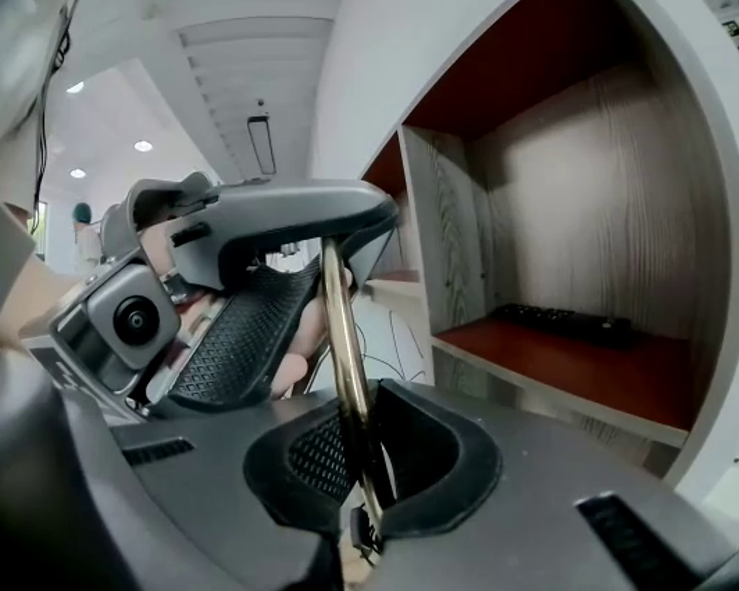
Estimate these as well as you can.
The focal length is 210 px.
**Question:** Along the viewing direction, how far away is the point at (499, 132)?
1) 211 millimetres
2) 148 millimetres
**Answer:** 1

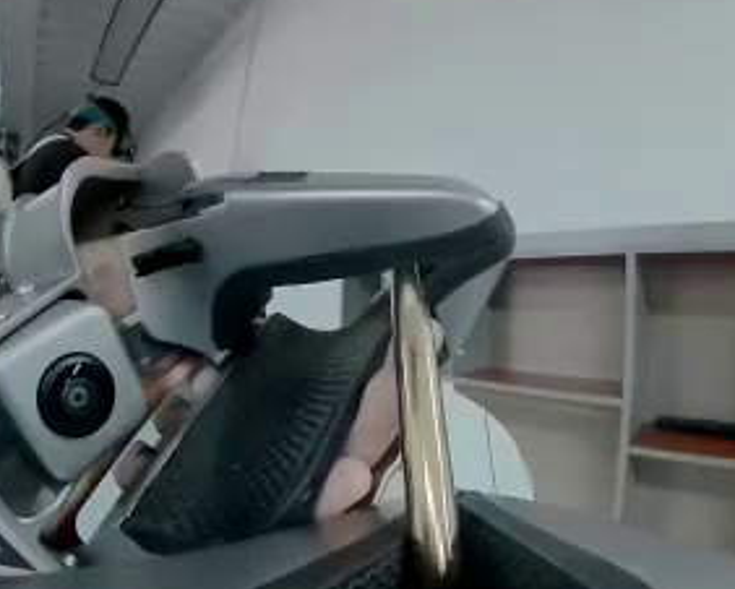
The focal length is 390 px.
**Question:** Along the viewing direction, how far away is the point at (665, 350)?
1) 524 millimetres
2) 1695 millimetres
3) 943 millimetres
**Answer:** 1

